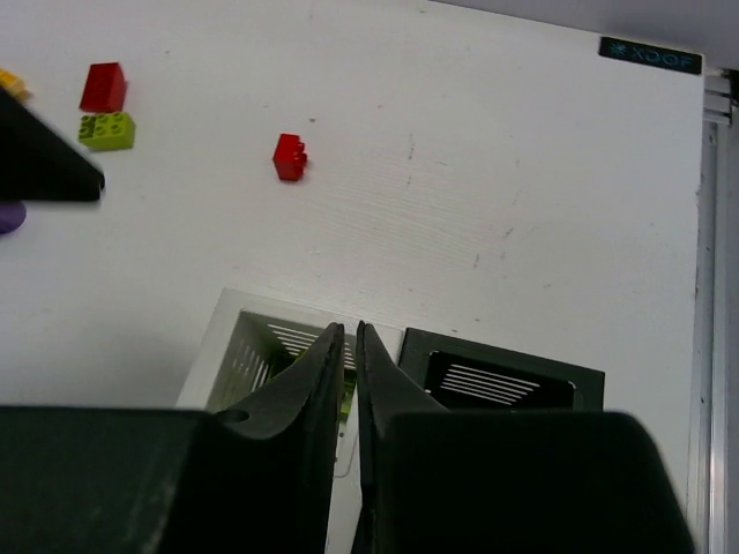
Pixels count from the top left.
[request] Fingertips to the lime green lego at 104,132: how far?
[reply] around 43.9 centimeters
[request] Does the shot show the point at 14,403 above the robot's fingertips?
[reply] no
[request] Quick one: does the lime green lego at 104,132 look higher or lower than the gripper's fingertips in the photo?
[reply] higher
